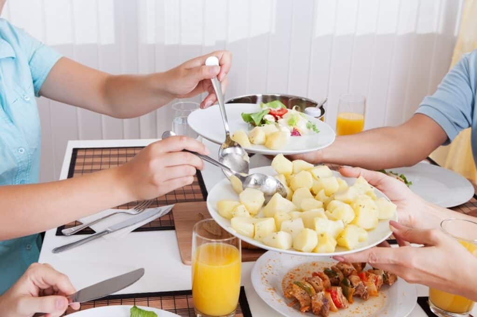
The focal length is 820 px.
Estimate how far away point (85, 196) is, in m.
1.319
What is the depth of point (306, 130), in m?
1.687
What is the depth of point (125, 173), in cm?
132.5
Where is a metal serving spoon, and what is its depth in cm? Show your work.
Location: (246, 179)
Opposite edges: (162, 135), (286, 195)
Size in pixels = √((286 − 162)² + (195 − 135)²) = 138 px
Real size ≈ 23.0 cm
Distance from the camera = focal length × real size ÷ size in pixels = 820 × 23.0 ÷ 138 = 136.7 cm
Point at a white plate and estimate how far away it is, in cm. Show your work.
Location: (231, 194)
Opposite edges: (207, 200), (387, 237)
Size in pixels = √((387 − 207)² + (237 − 200)²) = 184 px
Real size ≈ 28.4 cm
Distance from the camera = focal length × real size ÷ size in pixels = 820 × 28.4 ÷ 184 = 126.6 cm
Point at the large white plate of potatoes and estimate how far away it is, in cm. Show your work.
Location: (304, 211)
Opposite edges: (207, 204), (396, 217)
Size in pixels = √((396 − 207)² + (217 − 204)²) = 189 px
Real size ≈ 29.2 cm
Distance from the camera = focal length × real size ÷ size in pixels = 820 × 29.2 ÷ 189 = 126.7 cm
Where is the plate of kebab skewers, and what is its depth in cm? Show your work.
Location: (330, 288)
Opposite edges: (251, 276), (416, 299)
Size in pixels = √((416 − 251)² + (299 − 276)²) = 167 px
Real size ≈ 25.8 cm
Distance from the camera = focal length × real size ÷ size in pixels = 820 × 25.8 ÷ 167 = 126.7 cm
